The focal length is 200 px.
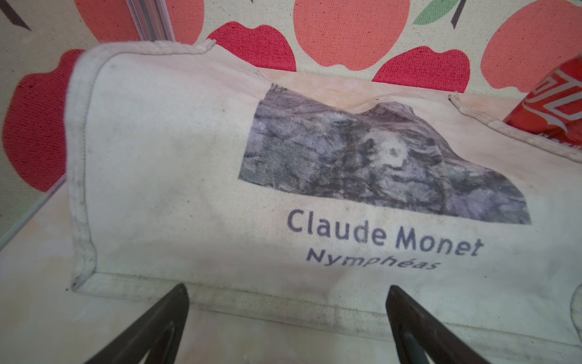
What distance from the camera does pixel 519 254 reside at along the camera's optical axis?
0.116 meters

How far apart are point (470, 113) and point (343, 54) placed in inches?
8.87

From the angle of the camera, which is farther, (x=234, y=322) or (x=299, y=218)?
(x=234, y=322)

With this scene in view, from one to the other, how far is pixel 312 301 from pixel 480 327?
108mm

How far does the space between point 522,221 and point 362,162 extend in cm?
9.1

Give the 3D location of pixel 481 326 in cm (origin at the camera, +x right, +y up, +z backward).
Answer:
(12.1, -8.6, -13.4)

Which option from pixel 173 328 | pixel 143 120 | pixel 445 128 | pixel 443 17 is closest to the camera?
pixel 173 328

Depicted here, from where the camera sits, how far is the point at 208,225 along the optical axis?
0.353ft

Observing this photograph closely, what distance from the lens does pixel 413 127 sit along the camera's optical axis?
0.490 ft

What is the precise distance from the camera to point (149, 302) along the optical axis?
13.0 cm

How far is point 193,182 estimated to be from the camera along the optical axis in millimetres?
104

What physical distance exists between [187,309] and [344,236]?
0.268ft

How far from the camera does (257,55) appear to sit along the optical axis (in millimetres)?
382

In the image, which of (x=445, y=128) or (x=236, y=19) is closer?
(x=445, y=128)

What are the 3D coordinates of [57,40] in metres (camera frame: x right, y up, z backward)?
(-0.268, 0.152, -0.226)

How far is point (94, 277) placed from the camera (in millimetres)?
126

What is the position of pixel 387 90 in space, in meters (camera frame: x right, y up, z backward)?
(0.167, 0.148, -0.355)

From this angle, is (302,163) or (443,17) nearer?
(302,163)

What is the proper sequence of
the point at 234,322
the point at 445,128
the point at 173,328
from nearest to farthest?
the point at 173,328
the point at 234,322
the point at 445,128

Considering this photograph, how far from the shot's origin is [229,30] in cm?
35.5

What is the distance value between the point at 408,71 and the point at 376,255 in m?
0.410

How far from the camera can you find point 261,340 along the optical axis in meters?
0.131

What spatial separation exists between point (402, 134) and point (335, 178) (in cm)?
6.1
